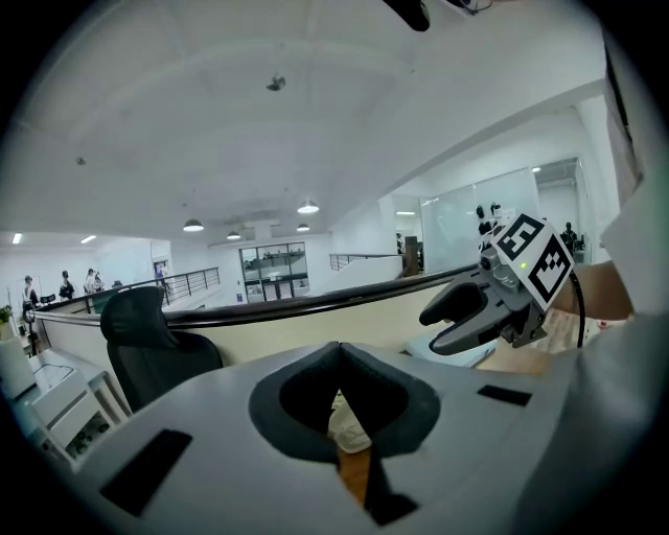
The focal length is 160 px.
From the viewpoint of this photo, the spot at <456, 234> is 10.9 ft away.
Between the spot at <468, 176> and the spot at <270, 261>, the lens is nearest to the spot at <468, 176>.
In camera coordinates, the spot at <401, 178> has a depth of 7.2 ft.
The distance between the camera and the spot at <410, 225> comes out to 13.0 ft.
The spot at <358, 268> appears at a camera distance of 7.8 ft.
